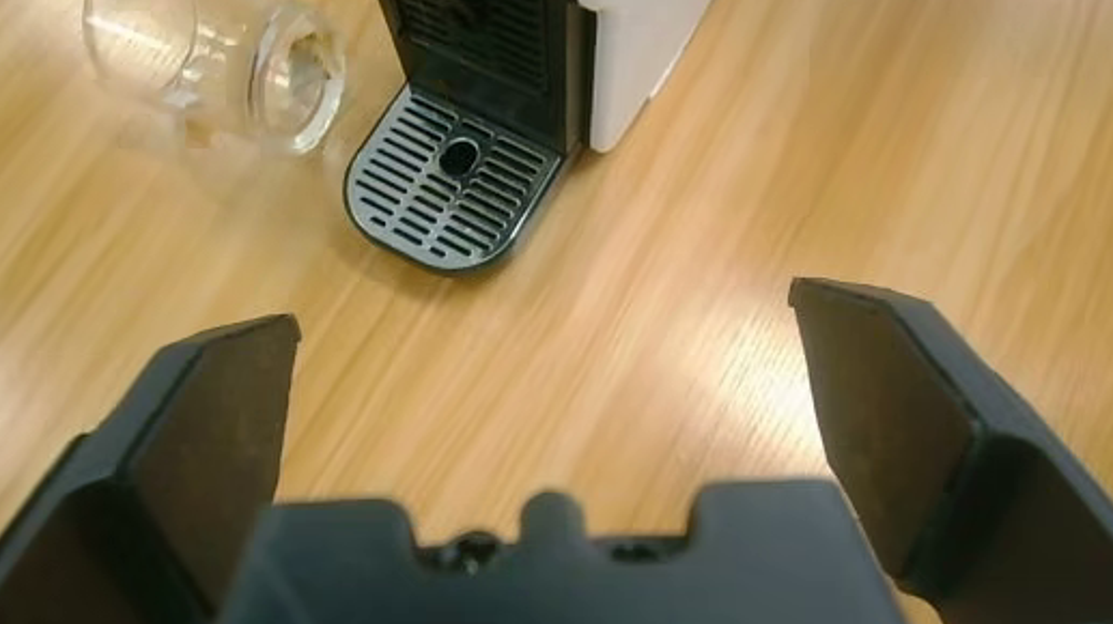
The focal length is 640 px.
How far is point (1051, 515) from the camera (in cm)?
6.5
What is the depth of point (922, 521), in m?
0.08
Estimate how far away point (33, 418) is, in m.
0.28
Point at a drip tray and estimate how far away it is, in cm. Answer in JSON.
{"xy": [446, 186], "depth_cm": 28.3}
